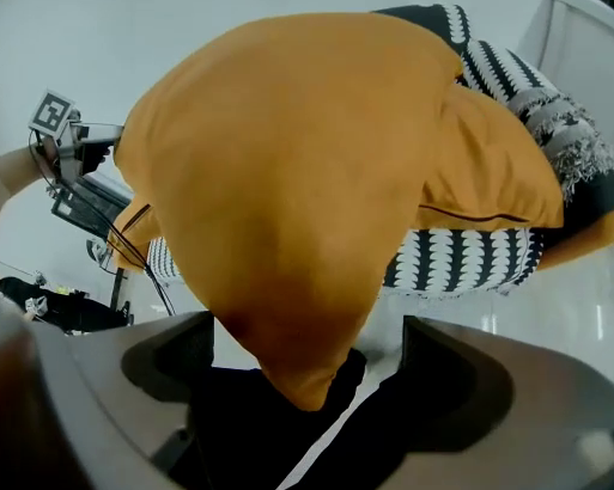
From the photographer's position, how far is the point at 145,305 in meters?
0.829

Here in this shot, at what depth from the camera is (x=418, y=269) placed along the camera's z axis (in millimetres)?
318

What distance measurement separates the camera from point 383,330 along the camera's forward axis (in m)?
0.418

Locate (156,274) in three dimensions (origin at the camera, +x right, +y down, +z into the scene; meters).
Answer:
(-0.705, 0.148, 0.703)

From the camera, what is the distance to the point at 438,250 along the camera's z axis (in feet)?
0.992

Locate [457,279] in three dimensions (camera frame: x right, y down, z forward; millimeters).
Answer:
(304, 74, 303)

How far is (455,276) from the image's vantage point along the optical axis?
11.89 inches

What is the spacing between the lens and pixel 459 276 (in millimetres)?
301

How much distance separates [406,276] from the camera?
12.84 inches

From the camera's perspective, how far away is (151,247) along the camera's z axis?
757mm

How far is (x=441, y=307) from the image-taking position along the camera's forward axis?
1.312ft
